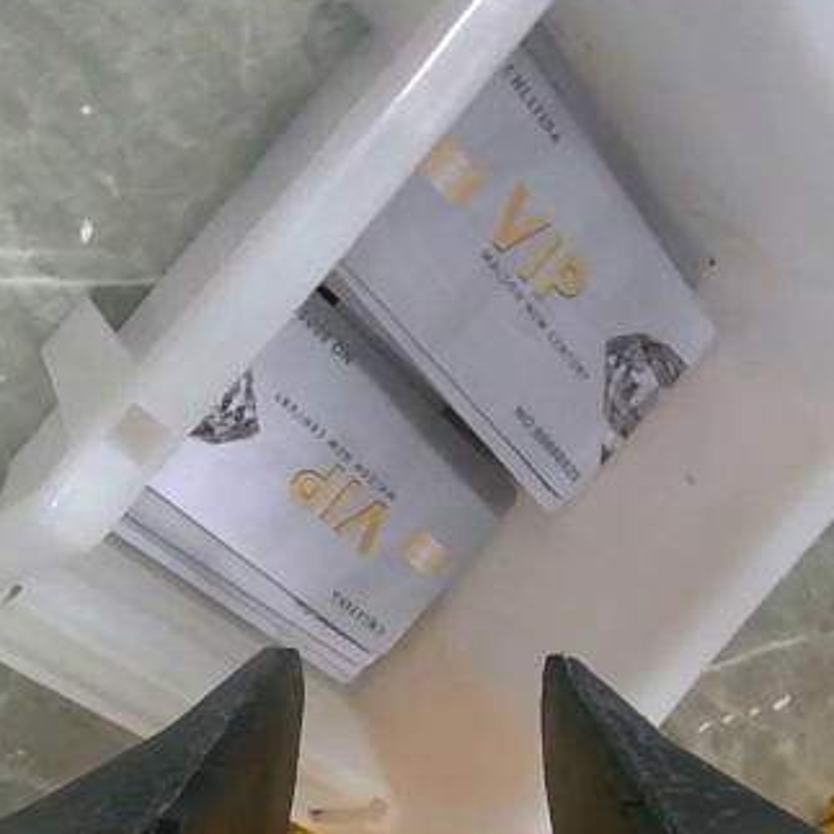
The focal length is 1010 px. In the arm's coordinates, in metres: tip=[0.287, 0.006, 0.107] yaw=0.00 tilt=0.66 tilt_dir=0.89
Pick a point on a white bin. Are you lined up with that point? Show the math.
White bin: pixel (726, 45)
Where the gripper would land, going straight down: (262, 507)
Offset right in the picture ≈ 0.071 m
Offset up in the picture ≈ 0.090 m
Picture right, in the arm's axes = (cos(yaw), sin(yaw)) = (cos(0.00), sin(0.00)) = (1.000, 0.000)
Picture up, in the arm's axes = (-sin(yaw), cos(yaw)) = (0.000, 1.000)
Move = offset right * picture right + offset up * picture up = 0.071 * (1.000, 0.000) + 0.090 * (0.000, 1.000) = (0.071, 0.090) m
Target = tip + move = (0.287, 0.006) + (0.071, 0.090) = (0.358, 0.096) m
Length of the move = sqrt(0.071^2 + 0.090^2) = 0.115 m
Lined up (within 0.02 m)? 0.115 >= 0.02, so no
